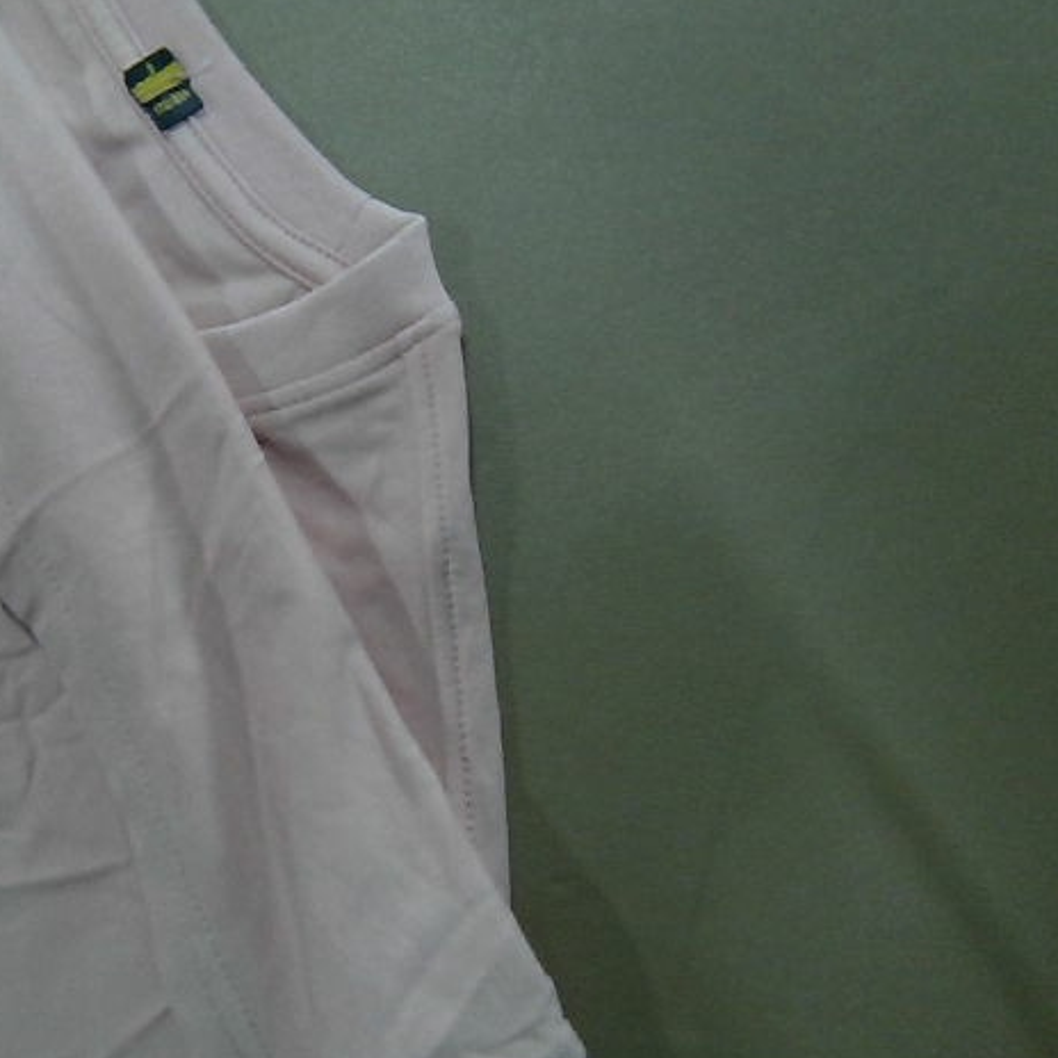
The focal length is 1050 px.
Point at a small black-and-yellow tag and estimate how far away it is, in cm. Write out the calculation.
Location: (160, 83)
Opposite edges: (144, 60), (182, 120)
Apparent span = √((182 − 144)² + (120 − 60)²) = 71 px
True span ≈ 1.6 cm
Distance = focal length × true span / apparent span = 1050 × 1.6 / 71 = 23.7 cm
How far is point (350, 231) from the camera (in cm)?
21.9
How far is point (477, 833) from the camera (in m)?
0.20
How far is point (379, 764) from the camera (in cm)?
19.9
